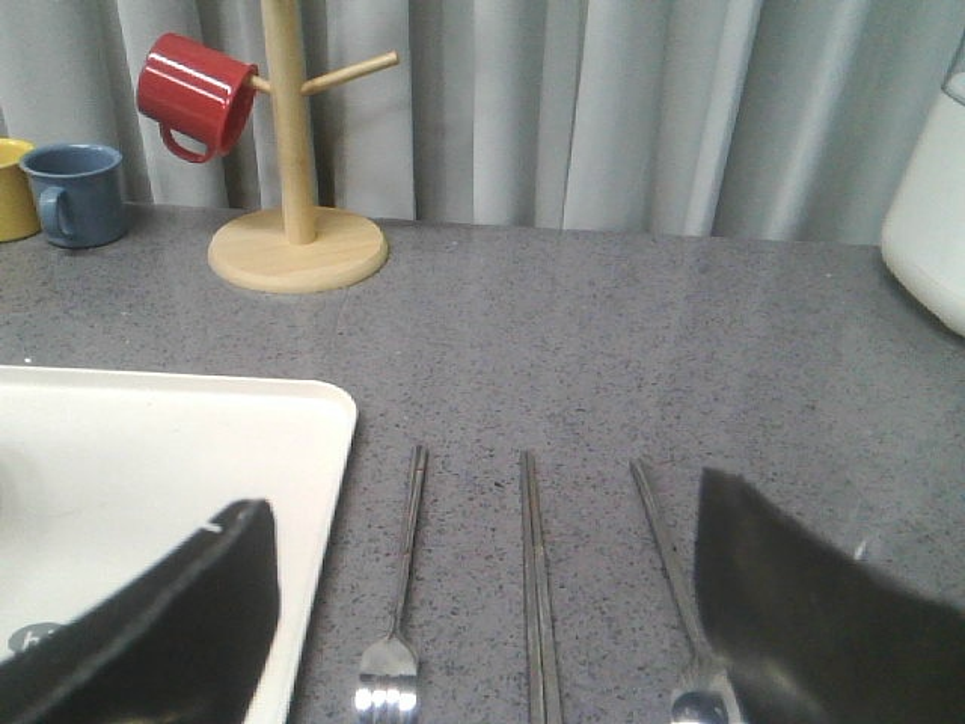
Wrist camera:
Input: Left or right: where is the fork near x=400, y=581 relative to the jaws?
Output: left
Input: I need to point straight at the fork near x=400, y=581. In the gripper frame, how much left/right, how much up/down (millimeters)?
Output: 42 millimeters to the left, then 165 millimeters down
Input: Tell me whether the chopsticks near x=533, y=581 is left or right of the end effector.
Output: right
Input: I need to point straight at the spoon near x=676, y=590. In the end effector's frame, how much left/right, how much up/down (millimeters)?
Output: 94 millimeters to the right, then 173 millimeters down
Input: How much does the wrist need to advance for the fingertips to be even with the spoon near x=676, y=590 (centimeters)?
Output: 20.6 centimeters
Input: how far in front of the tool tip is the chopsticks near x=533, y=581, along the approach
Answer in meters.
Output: 0.206 meters
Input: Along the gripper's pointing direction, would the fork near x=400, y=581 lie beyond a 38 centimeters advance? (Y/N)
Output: N
